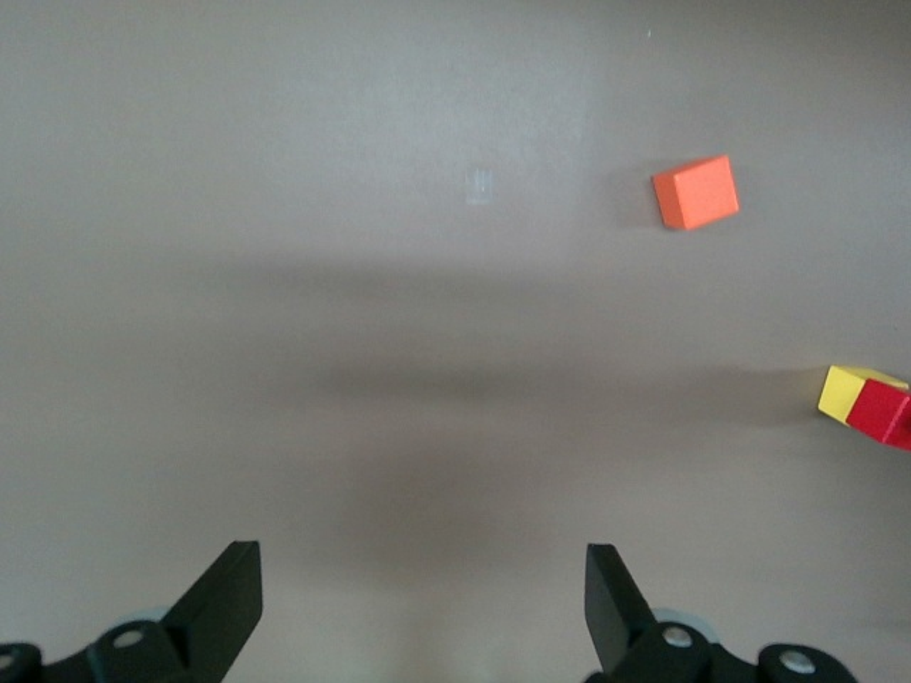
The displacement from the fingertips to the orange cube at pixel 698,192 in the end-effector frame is 213 millimeters right, 167 millimeters up and 321 millimeters forward.
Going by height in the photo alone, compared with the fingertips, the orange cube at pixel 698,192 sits higher.
